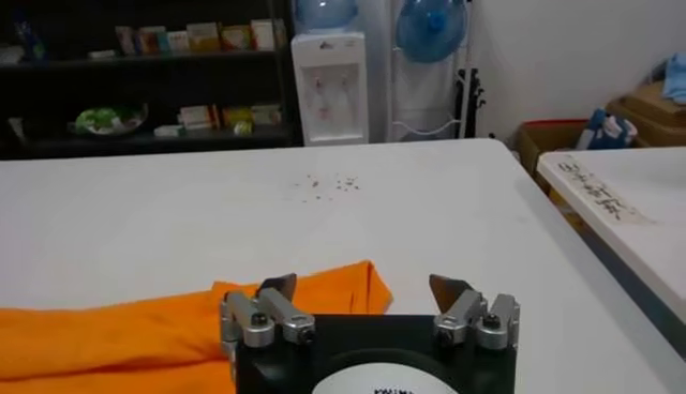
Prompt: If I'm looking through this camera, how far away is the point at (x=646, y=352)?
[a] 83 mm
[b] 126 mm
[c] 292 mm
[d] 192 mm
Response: [c] 292 mm

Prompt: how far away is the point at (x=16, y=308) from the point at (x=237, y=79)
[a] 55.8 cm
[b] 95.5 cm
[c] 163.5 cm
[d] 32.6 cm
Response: [c] 163.5 cm

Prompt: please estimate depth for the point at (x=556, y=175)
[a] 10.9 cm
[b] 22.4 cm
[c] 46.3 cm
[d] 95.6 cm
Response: [c] 46.3 cm

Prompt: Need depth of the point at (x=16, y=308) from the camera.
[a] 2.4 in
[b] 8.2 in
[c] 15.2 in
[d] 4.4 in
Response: [c] 15.2 in

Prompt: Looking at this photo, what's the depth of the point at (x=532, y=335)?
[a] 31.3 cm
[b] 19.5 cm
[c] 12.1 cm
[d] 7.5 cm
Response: [a] 31.3 cm

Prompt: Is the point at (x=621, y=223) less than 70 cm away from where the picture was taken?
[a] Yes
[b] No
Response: [a] Yes

